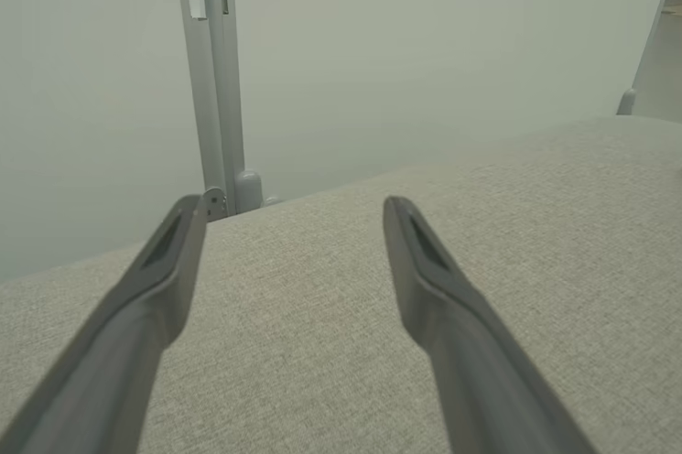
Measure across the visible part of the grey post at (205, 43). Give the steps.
Real size ≈ 6.9 cm
Opposite edges: (185, 46), (237, 40)
Size in pixels = √((237 - 185)² + (46 - 40)²) = 52 px
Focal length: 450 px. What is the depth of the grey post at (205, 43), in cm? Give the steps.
Distance from the camera = focal length × real size / size in pixels = 450 × 6.9 / 52 = 59.7 cm
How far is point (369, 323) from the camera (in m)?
0.227
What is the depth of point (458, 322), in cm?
7.2
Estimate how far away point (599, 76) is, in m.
0.938
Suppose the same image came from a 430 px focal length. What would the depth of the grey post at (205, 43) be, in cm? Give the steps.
Distance from the camera = focal length × real size / size in pixels = 430 × 6.9 / 52 = 57.1 cm
